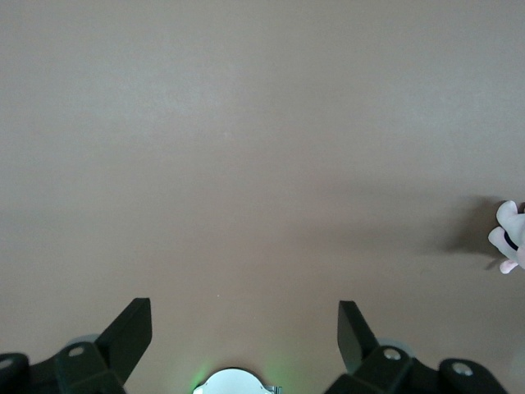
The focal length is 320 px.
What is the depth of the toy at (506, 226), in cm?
62.2
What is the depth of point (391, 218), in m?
0.61
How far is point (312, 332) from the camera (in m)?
0.67
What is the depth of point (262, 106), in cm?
58.2
